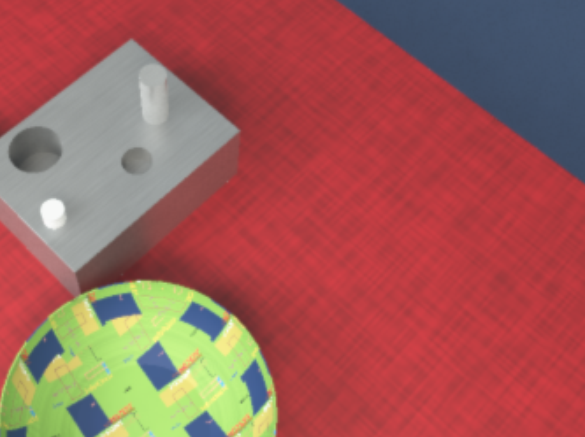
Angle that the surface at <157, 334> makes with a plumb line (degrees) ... 50
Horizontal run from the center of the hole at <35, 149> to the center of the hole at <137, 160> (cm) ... 7.6
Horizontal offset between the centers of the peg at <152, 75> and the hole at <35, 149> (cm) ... 9.3
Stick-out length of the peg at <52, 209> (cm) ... 1.4
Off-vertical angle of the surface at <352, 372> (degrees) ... 90
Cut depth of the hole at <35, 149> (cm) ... 3.8
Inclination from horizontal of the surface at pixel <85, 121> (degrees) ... 0
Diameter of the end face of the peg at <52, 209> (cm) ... 1.6
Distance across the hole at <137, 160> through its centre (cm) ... 2.3
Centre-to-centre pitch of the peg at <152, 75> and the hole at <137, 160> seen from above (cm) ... 4.3
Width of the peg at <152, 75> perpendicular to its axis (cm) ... 2.0
